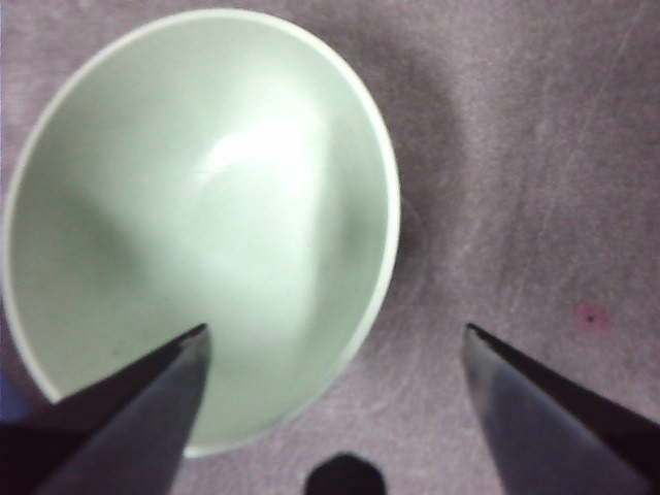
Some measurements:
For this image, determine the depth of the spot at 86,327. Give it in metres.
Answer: 0.172 m, roughly.
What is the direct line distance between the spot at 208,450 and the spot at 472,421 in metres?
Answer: I'd say 0.091 m.
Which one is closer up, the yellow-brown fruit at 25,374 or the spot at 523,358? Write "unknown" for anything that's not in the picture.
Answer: unknown
